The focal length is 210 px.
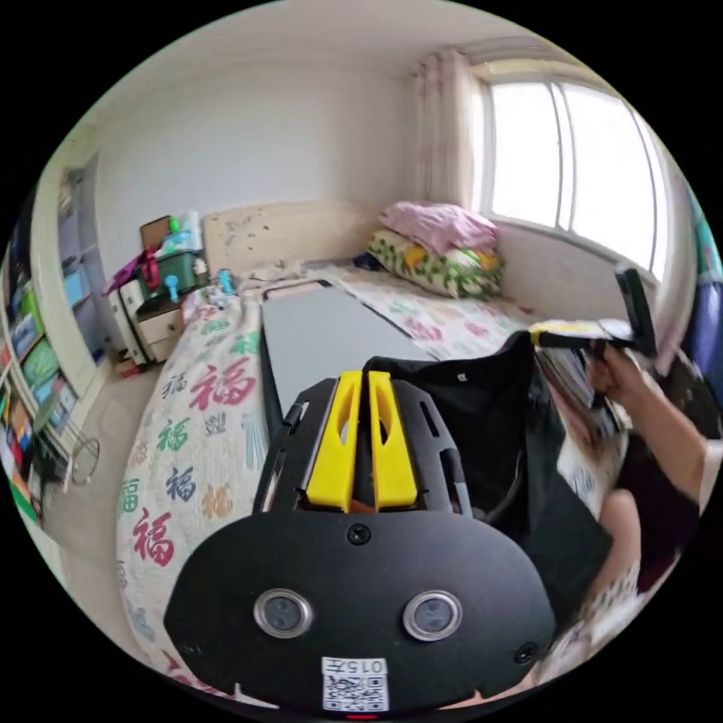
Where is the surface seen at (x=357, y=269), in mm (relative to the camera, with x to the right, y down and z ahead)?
(-57, -945, 1890)

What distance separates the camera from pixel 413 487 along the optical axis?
62mm

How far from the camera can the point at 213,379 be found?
627 millimetres

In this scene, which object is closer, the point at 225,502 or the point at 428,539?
the point at 428,539

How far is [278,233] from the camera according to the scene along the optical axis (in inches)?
68.51

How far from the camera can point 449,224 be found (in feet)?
3.85

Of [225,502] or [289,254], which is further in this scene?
[289,254]

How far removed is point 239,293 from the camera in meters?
1.40

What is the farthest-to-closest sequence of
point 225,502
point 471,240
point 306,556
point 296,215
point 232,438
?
point 296,215 → point 471,240 → point 232,438 → point 225,502 → point 306,556

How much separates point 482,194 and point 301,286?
1.92 meters

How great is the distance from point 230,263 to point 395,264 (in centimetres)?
157.3

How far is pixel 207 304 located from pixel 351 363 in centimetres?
126.4

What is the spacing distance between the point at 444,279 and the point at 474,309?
27.6cm

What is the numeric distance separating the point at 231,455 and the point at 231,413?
14.2 centimetres

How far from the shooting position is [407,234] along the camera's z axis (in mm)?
1510

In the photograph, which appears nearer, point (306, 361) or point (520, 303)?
point (306, 361)

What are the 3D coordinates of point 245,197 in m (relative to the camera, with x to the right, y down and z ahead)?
(-1.142, -1.655, 1.442)

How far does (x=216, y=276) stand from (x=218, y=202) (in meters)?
0.91

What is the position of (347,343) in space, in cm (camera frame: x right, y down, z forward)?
(-5.8, -9.4, 77.3)

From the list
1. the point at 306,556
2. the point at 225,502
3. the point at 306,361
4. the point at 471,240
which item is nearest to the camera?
the point at 306,556

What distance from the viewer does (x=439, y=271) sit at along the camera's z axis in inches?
50.28

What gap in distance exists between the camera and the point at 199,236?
1.41 m

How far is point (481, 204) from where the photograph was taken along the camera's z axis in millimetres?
1474
